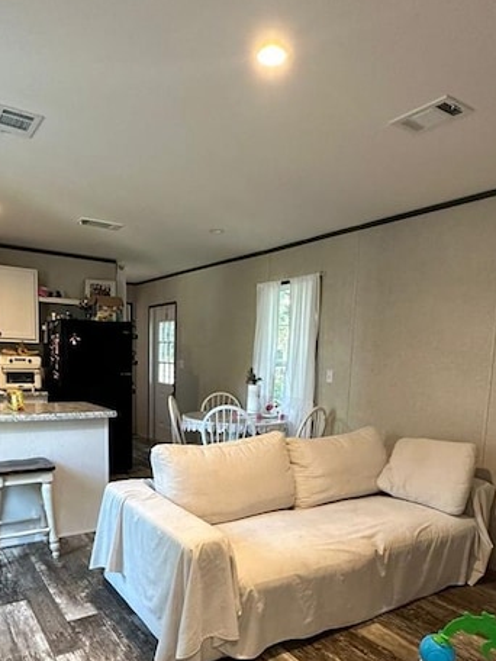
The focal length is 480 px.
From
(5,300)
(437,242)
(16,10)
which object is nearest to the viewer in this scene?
(16,10)

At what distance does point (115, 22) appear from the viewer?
1948 mm

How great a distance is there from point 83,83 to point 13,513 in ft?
8.75

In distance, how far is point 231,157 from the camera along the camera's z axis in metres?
3.10

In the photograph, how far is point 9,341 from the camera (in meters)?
5.19

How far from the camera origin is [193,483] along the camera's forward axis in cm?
249

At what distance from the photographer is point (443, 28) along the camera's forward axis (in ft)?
6.36

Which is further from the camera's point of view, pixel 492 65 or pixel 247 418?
pixel 247 418

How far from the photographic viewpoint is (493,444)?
323cm

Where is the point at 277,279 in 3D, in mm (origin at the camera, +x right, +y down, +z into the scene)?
(295, -459, 5200)

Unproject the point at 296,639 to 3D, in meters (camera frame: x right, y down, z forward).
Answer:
(0.24, 1.56, 2.15)

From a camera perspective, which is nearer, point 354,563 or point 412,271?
point 354,563

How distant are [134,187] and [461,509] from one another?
310cm

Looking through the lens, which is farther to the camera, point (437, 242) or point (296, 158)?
point (437, 242)

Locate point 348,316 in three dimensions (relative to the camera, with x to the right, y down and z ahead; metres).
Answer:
(0.88, -0.06, 4.37)

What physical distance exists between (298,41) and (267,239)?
9.80 ft

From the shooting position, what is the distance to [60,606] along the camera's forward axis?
235cm

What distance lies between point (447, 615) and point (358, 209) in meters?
2.92

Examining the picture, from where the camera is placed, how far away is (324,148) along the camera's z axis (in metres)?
2.95

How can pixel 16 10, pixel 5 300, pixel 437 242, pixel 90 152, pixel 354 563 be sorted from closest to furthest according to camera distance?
pixel 16 10, pixel 354 563, pixel 90 152, pixel 437 242, pixel 5 300

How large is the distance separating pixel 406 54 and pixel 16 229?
3970mm

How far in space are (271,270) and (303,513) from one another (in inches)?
120

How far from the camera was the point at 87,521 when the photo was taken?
343 centimetres
